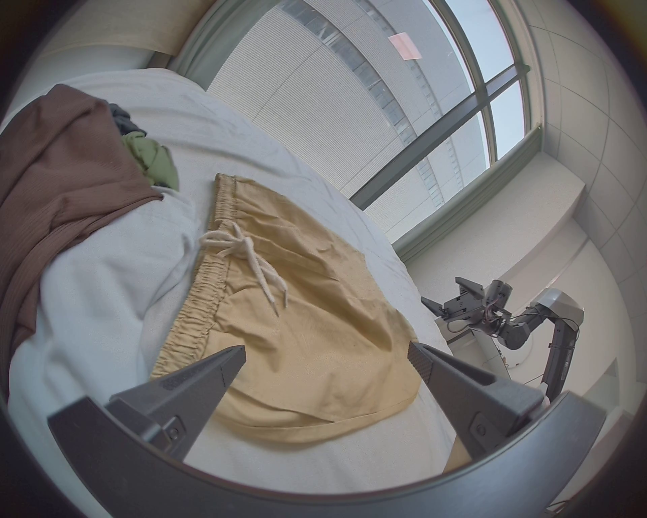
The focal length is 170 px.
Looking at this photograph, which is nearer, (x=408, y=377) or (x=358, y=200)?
(x=408, y=377)

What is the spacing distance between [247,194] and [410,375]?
492mm

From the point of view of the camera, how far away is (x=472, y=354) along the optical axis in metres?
1.712

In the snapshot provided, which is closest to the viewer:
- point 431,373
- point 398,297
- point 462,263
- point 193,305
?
point 431,373

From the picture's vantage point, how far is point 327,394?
169 mm

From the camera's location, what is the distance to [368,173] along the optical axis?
4.323 ft

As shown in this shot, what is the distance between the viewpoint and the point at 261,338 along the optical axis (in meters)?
0.157

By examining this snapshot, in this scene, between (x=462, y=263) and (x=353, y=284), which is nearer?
(x=353, y=284)

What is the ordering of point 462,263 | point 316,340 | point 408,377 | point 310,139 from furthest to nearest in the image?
1. point 462,263
2. point 310,139
3. point 408,377
4. point 316,340

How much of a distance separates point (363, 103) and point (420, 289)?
197.4cm

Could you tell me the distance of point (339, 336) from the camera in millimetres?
250

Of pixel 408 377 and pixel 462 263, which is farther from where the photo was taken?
pixel 462 263

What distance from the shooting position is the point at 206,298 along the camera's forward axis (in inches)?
5.33

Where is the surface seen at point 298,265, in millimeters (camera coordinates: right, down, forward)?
(-36, 10, 255)

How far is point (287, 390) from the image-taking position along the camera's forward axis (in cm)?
14.1

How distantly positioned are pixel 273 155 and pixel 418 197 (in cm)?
148.3

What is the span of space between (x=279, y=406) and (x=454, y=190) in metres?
2.248

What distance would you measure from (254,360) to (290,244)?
15.9cm

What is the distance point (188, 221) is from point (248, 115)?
1.072m

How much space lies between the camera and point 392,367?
0.317 meters

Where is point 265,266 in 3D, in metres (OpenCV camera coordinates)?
(-0.071, 0.010, 0.210)

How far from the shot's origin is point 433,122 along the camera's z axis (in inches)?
42.18

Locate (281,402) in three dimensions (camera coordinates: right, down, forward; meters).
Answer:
(-0.037, 0.128, 0.126)
